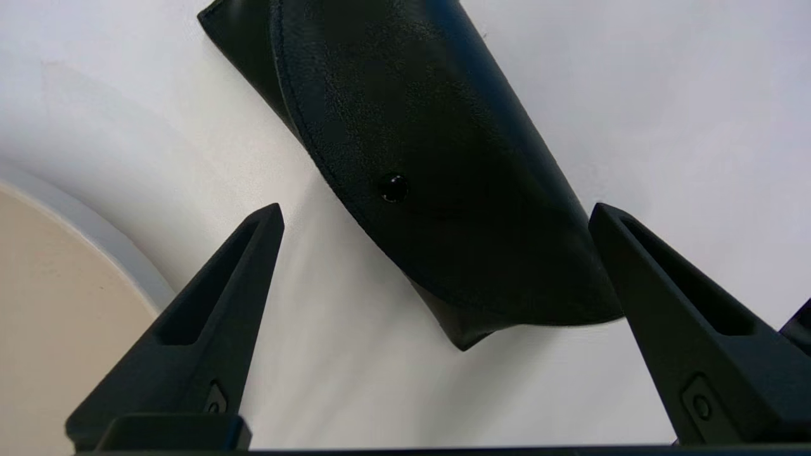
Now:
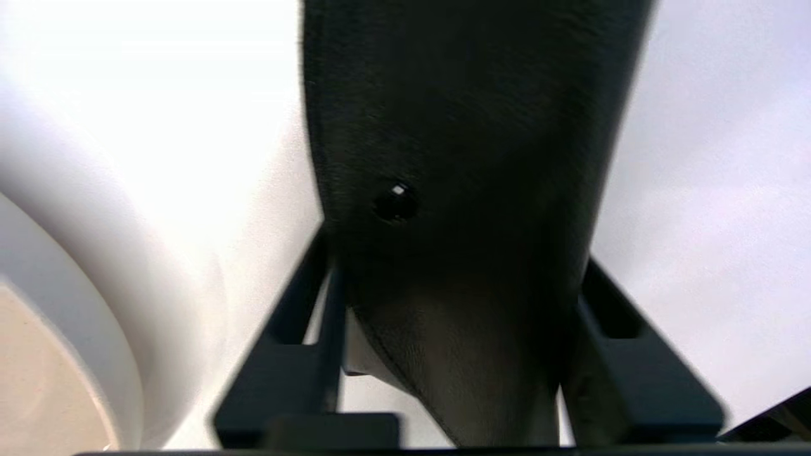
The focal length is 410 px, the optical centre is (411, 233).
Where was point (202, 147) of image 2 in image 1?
[271, 189]
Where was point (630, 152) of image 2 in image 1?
[575, 160]
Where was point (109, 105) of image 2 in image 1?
[207, 165]
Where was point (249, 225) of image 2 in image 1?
[304, 246]
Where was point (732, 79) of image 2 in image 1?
[630, 103]
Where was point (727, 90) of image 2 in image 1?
[629, 111]
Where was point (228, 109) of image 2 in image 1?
[290, 159]
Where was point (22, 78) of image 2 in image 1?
[152, 154]
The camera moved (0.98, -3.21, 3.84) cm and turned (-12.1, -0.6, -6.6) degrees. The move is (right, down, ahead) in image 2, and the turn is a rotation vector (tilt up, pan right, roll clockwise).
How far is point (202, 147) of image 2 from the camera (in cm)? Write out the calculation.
Match in image 1: (271, 189)
Lens distortion: small
With the camera's turn undone = (271, 189) rotated by (12.1, 0.6, 6.6) degrees = (280, 82)
Shift in x = 280 - 202 = 78 px
Pixels from centre = 280 - 411 = -131 px
Depth = (focal length · move right - pixels from centre · move ahead) / shift = (410 · 0.98 - (-131) · 3.84) / 78 = (401.8 - (-503.04)) / 78 = 904.84 / 78 = 11.6 cm
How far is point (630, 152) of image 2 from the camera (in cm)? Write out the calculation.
Match in image 1: (575, 160)
Lens distortion: small
With the camera's turn undone = (575, 160) rotated by (12.1, 0.6, 6.6) degrees = (603, 87)
Shift in y = 87 - 152 = -65 px
Pixels from centre = 87 - 233 = -146 px
Depth = (focal length · move down - pixels from centre · move ahead) / shift = (410 · (-3.21) - (-146) · 3.84) / (-65) = (-1316.1 - (-560.64)) / (-65) = -755.46 / (-65) = 11.6 cm
